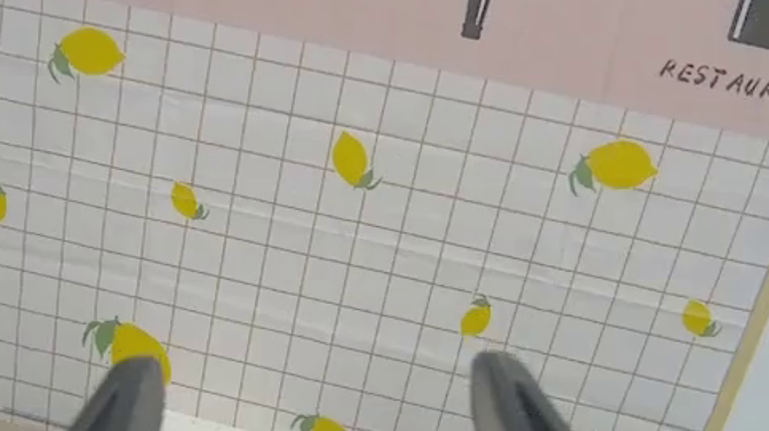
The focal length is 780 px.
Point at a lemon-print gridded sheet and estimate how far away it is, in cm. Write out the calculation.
Location: (304, 293)
Edges: (190, 412), (269, 37)
Apparent span = √((269 − 190)² + (412 − 37)²) = 383 px
Real span ≈ 46.7 cm
Distance = focal length × real span ÷ apparent span = 780 × 46.7 ÷ 383 = 95.1 cm
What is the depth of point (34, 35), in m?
0.892
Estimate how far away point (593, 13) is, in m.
0.798
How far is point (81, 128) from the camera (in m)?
0.920
